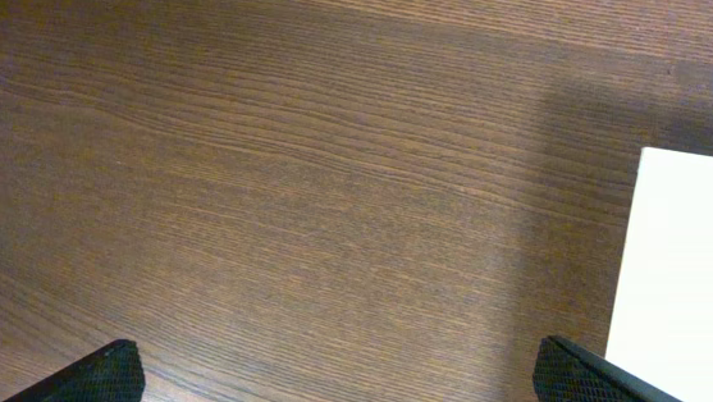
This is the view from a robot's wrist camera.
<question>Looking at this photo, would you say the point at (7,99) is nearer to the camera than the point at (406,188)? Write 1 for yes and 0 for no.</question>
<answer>0</answer>
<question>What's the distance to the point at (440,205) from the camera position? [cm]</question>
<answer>25.8 cm</answer>
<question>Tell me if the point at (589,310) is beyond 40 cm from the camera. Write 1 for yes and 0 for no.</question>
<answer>0</answer>
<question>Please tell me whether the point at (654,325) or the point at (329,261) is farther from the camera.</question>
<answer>the point at (329,261)</answer>
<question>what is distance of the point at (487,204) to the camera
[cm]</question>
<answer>25.5 cm</answer>
